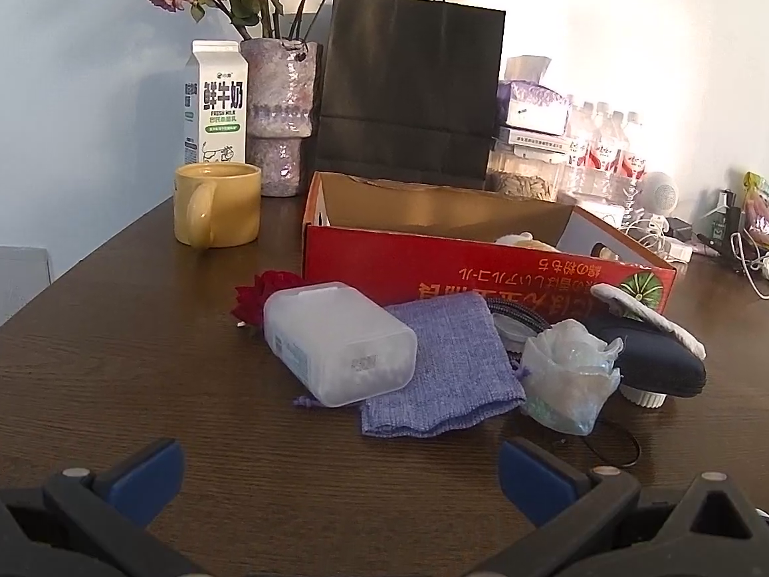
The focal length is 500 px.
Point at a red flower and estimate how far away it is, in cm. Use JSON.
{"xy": [250, 298], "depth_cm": 34.9}
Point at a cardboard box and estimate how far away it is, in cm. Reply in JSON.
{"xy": [395, 240], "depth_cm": 35.8}
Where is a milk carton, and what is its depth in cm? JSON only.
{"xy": [217, 70], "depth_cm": 60.1}
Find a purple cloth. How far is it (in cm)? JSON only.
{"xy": [464, 381], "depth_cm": 28.0}
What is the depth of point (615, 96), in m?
0.735
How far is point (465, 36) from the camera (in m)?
0.621
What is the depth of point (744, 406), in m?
0.310
